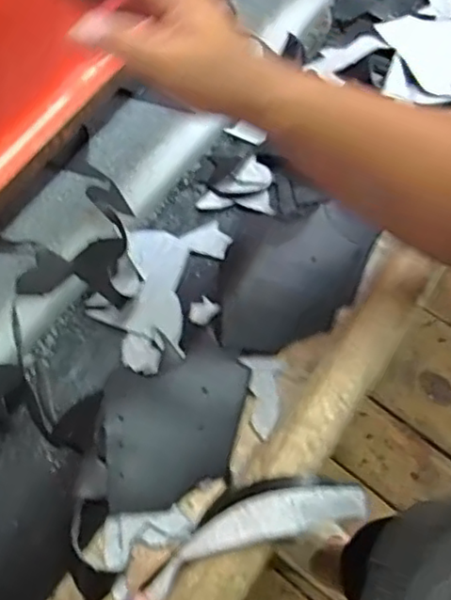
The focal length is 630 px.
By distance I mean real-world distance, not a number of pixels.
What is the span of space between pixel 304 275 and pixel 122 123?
222 mm

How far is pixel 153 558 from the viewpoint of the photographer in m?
0.445

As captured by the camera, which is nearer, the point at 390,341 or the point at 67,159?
the point at 390,341

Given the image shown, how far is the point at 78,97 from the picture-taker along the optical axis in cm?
51.3

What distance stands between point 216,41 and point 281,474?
0.905ft

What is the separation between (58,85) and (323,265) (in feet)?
0.892

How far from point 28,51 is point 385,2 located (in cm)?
40.4

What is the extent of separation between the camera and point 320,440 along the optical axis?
0.450 metres

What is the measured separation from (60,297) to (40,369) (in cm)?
6.2

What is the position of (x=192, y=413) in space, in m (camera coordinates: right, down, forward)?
(-0.028, 0.083, 0.486)

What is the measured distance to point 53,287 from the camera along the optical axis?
507mm

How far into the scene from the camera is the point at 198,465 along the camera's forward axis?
18.61 inches

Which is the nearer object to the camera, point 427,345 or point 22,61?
point 22,61

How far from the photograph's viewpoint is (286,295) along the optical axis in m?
0.573

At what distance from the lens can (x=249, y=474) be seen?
0.460 meters

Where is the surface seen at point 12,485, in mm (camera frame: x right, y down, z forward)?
(-163, 140, 477)

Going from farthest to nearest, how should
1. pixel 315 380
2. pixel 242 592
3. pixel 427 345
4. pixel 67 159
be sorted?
pixel 427 345 → pixel 67 159 → pixel 315 380 → pixel 242 592

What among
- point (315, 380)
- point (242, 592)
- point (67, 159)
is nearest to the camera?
point (242, 592)

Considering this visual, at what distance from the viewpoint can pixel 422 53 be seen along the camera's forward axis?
638 mm

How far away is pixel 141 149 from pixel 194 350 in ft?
0.651

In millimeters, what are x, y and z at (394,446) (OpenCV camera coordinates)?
(329, 287, 1388)

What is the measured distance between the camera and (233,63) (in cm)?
35.1

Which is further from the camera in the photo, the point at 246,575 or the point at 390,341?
the point at 390,341
